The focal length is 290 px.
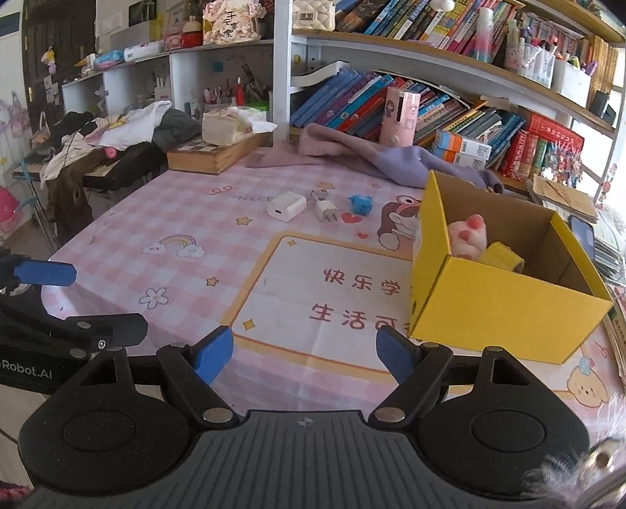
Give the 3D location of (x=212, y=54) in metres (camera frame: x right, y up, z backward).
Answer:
(-0.348, 0.790, -0.877)

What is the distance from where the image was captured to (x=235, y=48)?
0.858 meters

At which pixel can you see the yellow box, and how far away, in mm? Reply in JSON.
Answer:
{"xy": [504, 313], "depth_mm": 242}

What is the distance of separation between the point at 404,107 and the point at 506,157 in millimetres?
348

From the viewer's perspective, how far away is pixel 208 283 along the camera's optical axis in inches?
14.07

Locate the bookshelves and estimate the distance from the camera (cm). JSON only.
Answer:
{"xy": [430, 71], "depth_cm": 69.6}

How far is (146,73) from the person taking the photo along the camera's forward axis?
98.5 centimetres

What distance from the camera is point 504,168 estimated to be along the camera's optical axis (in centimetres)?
65.6

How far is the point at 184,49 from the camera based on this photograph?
691mm

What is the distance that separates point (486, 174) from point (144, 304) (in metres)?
0.749

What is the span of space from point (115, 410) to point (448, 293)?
27.0 centimetres

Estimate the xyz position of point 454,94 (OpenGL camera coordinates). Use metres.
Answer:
(0.390, 0.430, -0.595)

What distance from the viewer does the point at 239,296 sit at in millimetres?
343

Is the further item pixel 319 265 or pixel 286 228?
pixel 286 228

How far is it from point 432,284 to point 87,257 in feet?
1.609

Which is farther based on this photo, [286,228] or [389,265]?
[286,228]

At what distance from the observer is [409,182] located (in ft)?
1.974

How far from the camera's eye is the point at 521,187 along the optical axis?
0.622 meters

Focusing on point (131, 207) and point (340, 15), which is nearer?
point (131, 207)
